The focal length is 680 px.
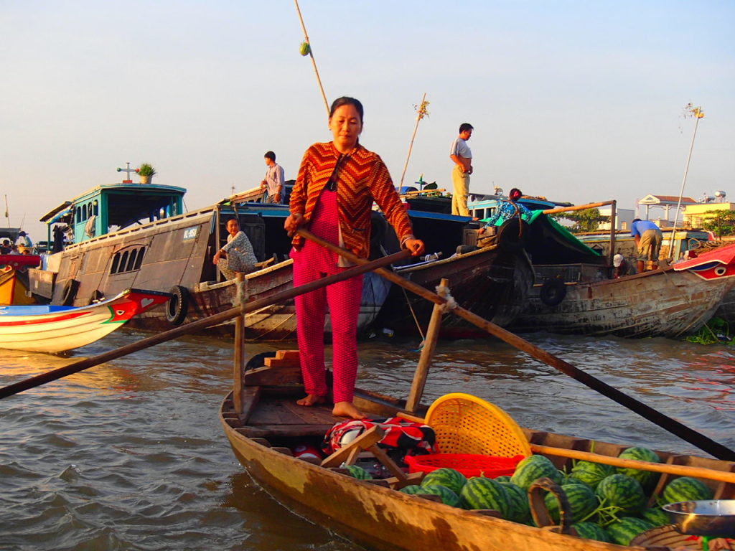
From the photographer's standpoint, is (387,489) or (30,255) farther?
(30,255)

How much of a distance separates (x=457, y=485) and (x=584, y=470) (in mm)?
576

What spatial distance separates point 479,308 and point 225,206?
3937 mm

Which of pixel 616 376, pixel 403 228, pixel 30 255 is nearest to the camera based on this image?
pixel 403 228

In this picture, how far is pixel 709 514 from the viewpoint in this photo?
217 cm

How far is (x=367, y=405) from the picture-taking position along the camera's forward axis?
4.03 m

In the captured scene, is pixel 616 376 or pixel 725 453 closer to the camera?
pixel 725 453

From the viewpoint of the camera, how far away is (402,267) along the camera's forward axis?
9.87 meters

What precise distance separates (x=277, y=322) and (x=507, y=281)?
10.8 ft

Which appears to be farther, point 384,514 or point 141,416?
point 141,416

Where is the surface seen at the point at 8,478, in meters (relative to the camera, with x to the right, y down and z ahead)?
(-1.93, 1.10, 3.68)

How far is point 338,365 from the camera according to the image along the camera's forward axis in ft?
12.6

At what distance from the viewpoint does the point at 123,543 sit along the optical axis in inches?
115

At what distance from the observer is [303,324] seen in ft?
13.0

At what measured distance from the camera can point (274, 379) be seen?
4.50m

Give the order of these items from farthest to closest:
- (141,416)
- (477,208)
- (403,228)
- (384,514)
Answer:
(477,208) > (141,416) > (403,228) > (384,514)

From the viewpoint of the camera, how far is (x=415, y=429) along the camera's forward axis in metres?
3.13

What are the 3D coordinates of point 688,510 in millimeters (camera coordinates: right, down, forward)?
(1045, 765, 2225)

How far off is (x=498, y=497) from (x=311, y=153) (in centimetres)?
221

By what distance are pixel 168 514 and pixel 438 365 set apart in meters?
5.07

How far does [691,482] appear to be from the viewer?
253 centimetres

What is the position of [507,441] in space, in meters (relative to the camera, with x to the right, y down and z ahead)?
(0.62, 0.74, 3.03)

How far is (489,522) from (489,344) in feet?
26.8
